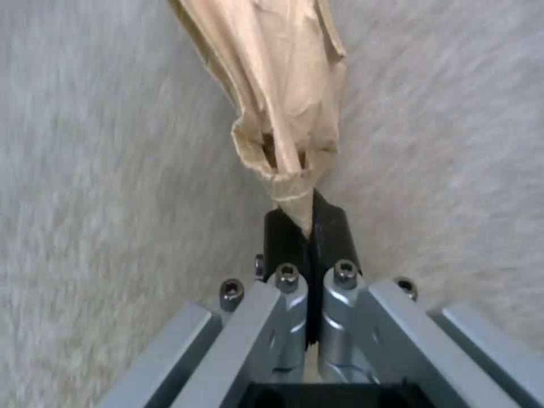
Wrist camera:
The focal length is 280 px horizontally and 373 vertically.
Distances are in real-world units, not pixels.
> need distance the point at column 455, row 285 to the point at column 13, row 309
26.9cm
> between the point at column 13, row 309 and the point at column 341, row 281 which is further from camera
The point at column 13, row 309
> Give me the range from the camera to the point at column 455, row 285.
16.9cm
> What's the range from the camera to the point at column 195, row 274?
17.0cm
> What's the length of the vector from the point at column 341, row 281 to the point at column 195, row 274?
10.5cm
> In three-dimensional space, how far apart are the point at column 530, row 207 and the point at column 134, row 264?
25.5cm
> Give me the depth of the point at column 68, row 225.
17.5cm
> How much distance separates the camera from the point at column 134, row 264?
17.0cm
